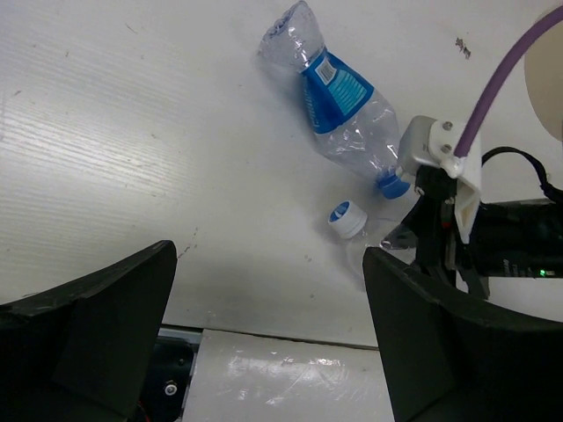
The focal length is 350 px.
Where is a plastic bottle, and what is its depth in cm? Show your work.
Location: (353, 118)
Edges: (271, 27), (406, 190)
Apparent size = sqrt((406 - 271)^2 + (190 - 27)^2) = 212 px
Actual size ≈ 20.7 cm
Distance = focal length * actual size / apparent size = 350 * 20.7 / 212 = 34.2 cm
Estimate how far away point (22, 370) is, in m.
0.064
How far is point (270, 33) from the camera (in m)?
0.293
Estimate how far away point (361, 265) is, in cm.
37.9
